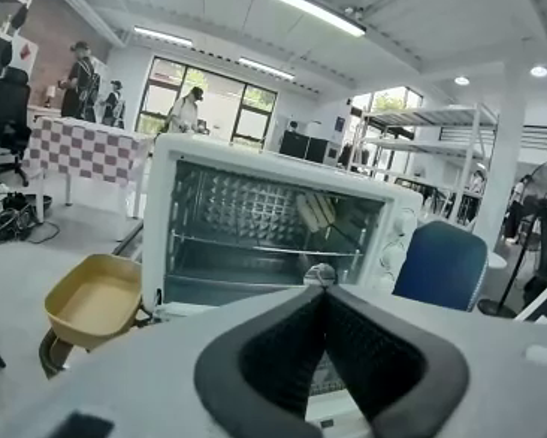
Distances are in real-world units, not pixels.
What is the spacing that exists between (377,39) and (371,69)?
132.3cm

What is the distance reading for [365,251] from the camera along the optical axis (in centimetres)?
38.0

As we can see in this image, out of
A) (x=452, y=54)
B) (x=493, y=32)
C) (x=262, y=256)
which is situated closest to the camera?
(x=262, y=256)

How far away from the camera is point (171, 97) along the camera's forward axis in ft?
14.905

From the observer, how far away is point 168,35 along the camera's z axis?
3302mm

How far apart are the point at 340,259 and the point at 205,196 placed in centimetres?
33.3

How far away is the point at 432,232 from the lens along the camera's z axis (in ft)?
2.459

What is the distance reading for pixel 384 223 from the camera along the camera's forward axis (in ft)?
1.150

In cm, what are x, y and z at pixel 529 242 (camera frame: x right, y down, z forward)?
(210.6, 33.7, 118.1)

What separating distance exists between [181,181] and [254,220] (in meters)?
0.270

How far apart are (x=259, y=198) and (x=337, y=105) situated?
16.703 ft

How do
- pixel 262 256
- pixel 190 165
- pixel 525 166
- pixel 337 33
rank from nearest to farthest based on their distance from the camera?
1. pixel 190 165
2. pixel 262 256
3. pixel 337 33
4. pixel 525 166

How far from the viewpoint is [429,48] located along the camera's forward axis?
206.4cm

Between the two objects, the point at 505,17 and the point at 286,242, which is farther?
the point at 505,17

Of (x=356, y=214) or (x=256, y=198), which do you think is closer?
(x=356, y=214)

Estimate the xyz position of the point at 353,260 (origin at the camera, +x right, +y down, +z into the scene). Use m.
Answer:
(0.147, 0.083, 0.410)

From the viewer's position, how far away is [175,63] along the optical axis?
168.09 inches

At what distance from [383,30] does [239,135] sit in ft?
11.577

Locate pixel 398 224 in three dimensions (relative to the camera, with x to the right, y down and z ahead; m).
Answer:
(0.207, 0.016, 0.344)

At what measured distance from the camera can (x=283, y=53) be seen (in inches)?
144.77

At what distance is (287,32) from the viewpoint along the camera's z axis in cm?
293.9

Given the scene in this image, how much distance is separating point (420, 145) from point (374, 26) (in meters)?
1.785
